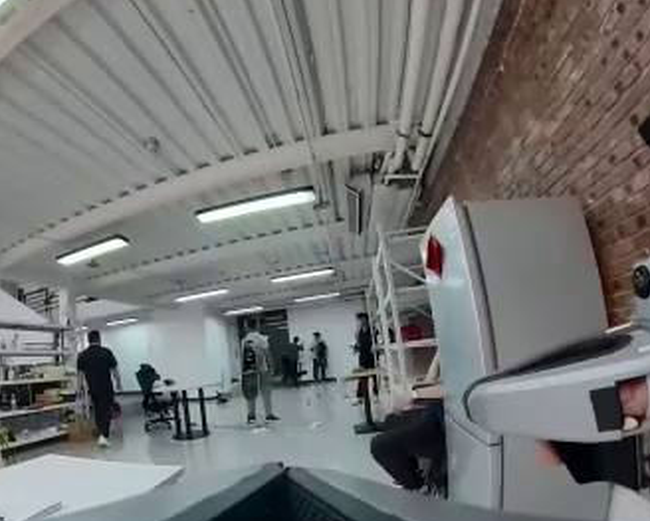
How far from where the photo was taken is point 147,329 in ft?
14.361

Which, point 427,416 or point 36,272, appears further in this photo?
point 36,272

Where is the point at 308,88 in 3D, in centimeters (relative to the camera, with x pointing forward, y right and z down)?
(205.0, -9.1, -122.6)

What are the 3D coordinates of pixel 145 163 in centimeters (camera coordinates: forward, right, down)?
(236.4, -153.7, -92.4)

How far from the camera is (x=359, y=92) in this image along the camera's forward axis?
218.5 cm

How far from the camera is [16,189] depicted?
6.423 feet

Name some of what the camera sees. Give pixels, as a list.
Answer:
- brick wall (579, 36)

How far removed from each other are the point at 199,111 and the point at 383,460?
2.633m

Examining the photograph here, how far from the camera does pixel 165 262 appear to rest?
13.902 ft

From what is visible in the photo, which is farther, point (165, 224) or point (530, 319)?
point (165, 224)

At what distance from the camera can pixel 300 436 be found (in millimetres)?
3171

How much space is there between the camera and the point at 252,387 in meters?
3.862

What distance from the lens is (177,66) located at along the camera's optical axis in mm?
1629

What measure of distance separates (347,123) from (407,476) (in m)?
2.600

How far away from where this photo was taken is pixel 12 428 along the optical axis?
6.973ft

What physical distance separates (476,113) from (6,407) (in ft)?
18.529

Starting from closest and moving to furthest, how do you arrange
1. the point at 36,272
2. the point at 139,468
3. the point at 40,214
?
1. the point at 139,468
2. the point at 40,214
3. the point at 36,272

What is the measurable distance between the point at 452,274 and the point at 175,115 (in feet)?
6.940
